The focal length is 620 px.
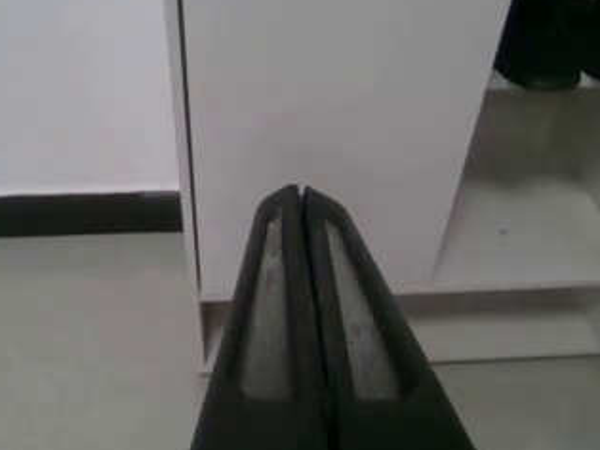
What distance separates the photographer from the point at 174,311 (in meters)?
0.718

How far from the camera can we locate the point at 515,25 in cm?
57.4

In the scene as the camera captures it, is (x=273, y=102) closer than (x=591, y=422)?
Yes

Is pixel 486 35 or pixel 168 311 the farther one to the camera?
pixel 168 311

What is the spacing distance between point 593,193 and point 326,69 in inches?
16.41

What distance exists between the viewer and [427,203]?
1.739 ft

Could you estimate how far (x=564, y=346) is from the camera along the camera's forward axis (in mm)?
717

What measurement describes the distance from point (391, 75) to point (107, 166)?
0.422 m

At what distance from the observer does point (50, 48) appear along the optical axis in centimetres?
63.9

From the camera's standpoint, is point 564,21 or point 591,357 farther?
point 591,357

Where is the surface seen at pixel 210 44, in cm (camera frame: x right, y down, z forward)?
(-5.8, -11.5, 40.1)

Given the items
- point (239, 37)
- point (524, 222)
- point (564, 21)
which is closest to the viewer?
point (239, 37)

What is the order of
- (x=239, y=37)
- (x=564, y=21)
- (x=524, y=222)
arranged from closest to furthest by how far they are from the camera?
(x=239, y=37) → (x=564, y=21) → (x=524, y=222)

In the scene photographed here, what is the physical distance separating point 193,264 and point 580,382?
45.6cm

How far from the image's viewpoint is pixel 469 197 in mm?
707

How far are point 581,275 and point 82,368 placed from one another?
20.36 inches

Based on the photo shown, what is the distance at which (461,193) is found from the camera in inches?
28.00

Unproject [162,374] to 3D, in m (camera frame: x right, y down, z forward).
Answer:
(-0.147, 0.159, 0.658)

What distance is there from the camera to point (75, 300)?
71.8cm

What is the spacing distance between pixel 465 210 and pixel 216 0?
0.402 m

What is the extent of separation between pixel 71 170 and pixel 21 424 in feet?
0.976

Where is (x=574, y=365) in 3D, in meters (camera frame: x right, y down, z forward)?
(0.305, 0.157, 0.727)

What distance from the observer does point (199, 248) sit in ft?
1.714
